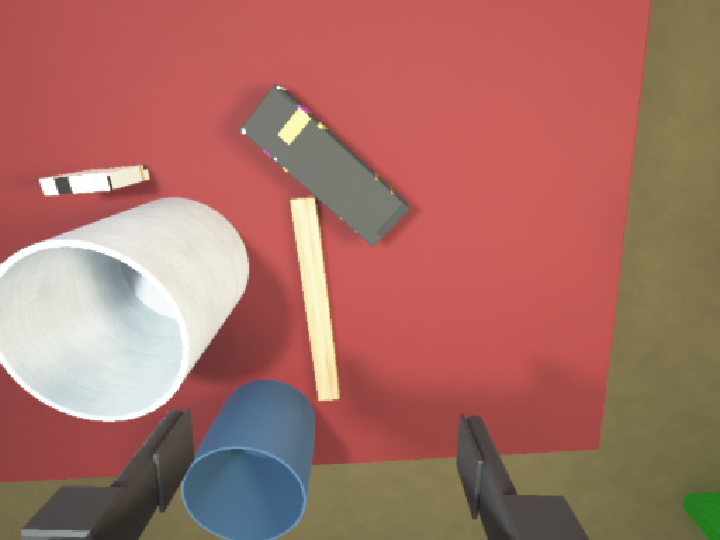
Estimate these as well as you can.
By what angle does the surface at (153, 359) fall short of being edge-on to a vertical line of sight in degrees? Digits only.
0

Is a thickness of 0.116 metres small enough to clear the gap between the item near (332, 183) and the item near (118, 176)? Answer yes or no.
no

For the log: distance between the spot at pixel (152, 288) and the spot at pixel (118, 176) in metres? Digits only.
0.094

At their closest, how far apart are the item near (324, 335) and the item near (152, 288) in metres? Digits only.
0.039

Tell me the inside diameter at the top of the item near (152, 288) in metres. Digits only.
0.093

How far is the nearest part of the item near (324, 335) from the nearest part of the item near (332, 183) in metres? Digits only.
0.005

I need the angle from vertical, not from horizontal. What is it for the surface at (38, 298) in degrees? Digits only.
0

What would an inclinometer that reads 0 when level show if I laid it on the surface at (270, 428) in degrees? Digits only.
89

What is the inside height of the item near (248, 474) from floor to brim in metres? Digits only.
0.075

